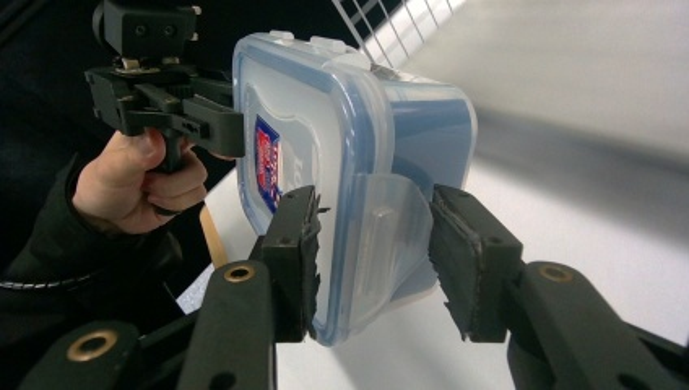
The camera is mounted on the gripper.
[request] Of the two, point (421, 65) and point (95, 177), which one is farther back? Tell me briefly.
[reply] Comparing point (421, 65) with point (95, 177), the object at greater depth is point (421, 65).
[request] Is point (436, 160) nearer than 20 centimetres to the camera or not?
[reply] yes
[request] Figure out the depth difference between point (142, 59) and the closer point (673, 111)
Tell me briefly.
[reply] Point (142, 59) is more remote from the camera than point (673, 111) by 3.6 centimetres.
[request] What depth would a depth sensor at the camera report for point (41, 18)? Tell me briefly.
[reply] Point (41, 18) has a depth from the camera of 84.0 centimetres.
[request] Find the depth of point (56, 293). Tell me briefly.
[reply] Point (56, 293) sits 30.4 centimetres from the camera.
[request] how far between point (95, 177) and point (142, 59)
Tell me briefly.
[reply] The distance of point (95, 177) from point (142, 59) is about 8.7 centimetres.
